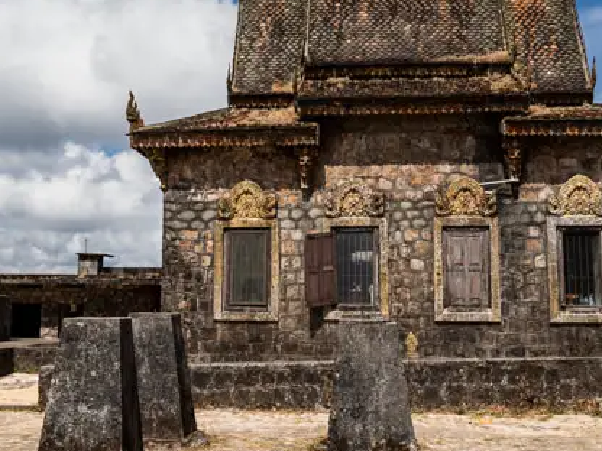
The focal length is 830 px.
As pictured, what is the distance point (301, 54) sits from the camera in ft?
57.9

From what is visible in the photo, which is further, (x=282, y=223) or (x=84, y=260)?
(x=84, y=260)

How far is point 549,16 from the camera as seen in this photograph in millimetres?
18233

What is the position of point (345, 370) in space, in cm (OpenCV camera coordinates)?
(33, 109, 634)

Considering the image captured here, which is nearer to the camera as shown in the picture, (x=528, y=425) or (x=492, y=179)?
(x=528, y=425)

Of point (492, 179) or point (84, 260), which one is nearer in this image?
point (492, 179)

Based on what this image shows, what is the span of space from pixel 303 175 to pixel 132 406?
354 inches

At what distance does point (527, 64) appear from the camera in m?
17.2

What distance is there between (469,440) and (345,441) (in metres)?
3.24

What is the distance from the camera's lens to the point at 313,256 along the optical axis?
14.9 m

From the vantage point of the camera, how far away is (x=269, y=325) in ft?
49.6

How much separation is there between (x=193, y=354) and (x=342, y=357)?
30.5 feet

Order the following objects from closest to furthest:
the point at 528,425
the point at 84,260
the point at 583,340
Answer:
the point at 528,425
the point at 583,340
the point at 84,260

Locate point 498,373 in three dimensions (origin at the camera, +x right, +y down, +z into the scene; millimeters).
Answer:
(2558, 1910, 11031)

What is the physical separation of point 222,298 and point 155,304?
5.49 m

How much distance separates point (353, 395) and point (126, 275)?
49.6 ft

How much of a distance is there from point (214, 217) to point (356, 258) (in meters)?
2.74

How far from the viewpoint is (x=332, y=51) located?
16.6 m

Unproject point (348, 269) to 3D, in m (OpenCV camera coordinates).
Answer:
(0.85, 0.79, 15.23)

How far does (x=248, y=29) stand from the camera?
18.5 meters

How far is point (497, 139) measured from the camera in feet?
49.8

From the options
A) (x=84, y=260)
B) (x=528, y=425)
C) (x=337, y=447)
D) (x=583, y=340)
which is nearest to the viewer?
(x=337, y=447)

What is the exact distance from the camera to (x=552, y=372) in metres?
11.1
